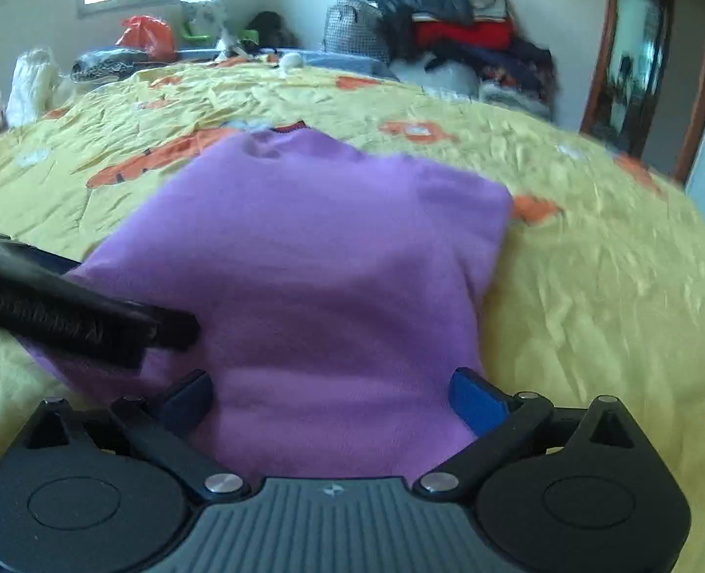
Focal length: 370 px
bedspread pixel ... (607, 279)
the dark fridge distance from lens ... No dark fridge in this image.
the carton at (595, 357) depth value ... No carton in view.
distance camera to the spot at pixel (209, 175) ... 228 millimeters.
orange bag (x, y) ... (148, 34)
